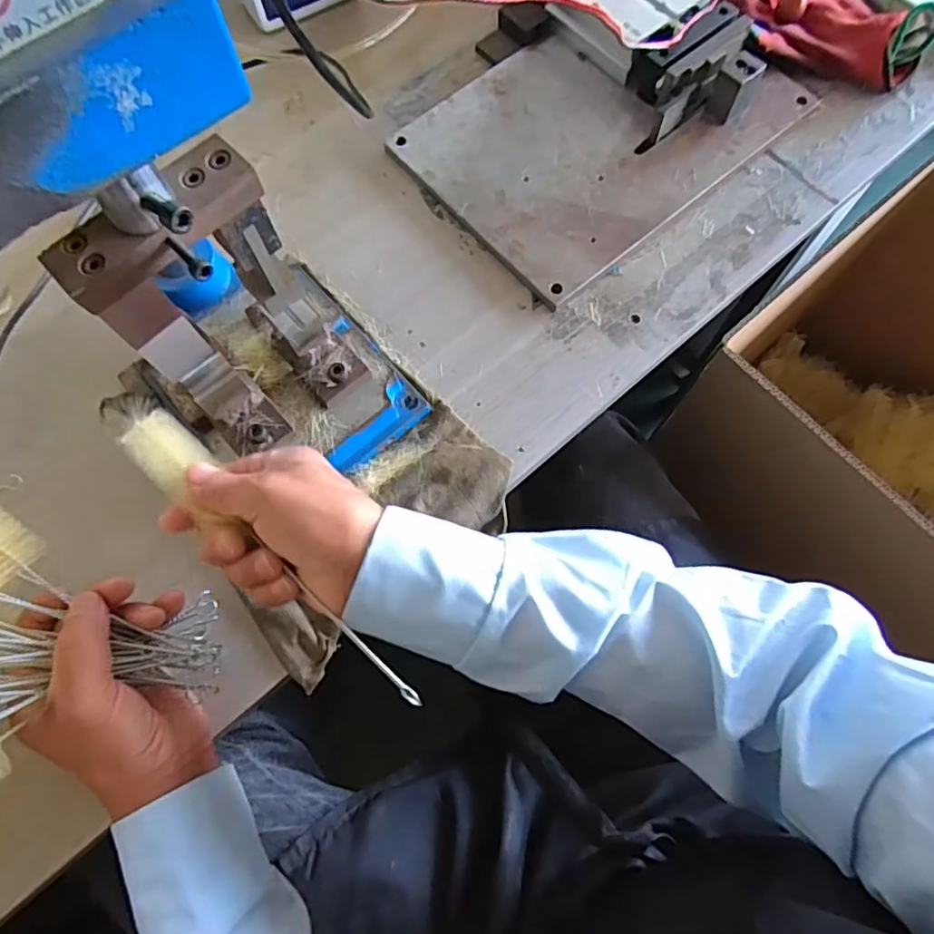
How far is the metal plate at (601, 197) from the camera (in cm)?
52.7
